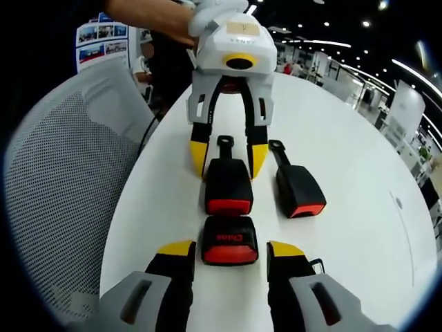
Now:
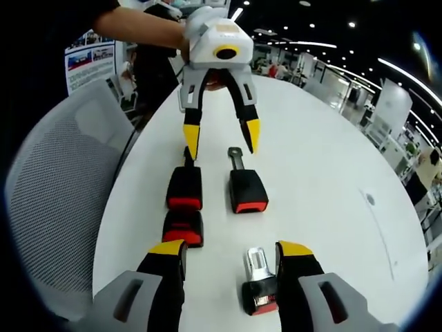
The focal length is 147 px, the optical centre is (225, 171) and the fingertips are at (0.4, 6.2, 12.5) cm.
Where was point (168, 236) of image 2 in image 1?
[215, 250]
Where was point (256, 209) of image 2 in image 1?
[310, 212]
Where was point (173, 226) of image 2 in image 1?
[218, 239]
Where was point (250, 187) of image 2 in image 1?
[304, 186]
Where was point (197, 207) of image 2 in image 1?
[245, 211]
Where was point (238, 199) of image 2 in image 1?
[295, 201]
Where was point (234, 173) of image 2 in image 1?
[283, 169]
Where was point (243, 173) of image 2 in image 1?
[293, 170]
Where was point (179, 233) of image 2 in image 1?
[229, 247]
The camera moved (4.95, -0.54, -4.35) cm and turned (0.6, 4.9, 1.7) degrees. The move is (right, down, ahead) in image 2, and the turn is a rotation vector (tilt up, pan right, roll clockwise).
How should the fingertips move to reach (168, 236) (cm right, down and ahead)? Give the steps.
In image 1: (215, 250)
Lens distortion: too large to triangulate
Depth ≈ 15.4 cm
Right of the camera ≈ -6.8 cm
Down from the camera ≈ 7.8 cm
From the fingertips = (right, down, depth) − fingertips = (-6.8, 7.8, 15.4) − (0.4, 6.2, 12.5) = (-7.2, 1.6, 2.9) cm
Between the fingers? no
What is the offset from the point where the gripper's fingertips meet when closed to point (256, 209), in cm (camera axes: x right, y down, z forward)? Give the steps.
In image 1: (310, 212)
Lens distortion: too large to triangulate
Depth ≈ 21.1 cm
Right of the camera ≈ 4.7 cm
Down from the camera ≈ 5.7 cm
From the fingertips = (right, down, depth) − fingertips = (4.7, 5.7, 21.1) − (0.4, 6.2, 12.5) = (4.3, -0.5, 8.6) cm
Between the fingers? no
